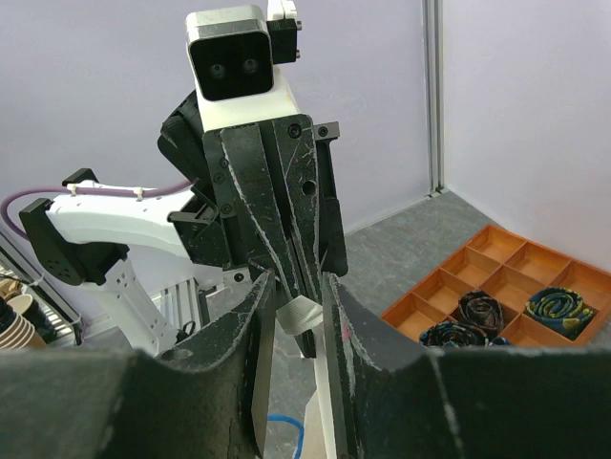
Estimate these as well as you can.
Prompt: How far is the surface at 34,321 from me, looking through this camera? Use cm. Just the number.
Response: 85.7

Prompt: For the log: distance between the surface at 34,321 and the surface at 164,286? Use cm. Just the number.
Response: 29.3

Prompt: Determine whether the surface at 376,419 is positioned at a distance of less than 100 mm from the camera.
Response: Yes

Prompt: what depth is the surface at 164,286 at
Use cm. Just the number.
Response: 97.2

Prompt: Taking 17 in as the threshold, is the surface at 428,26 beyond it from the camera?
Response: Yes

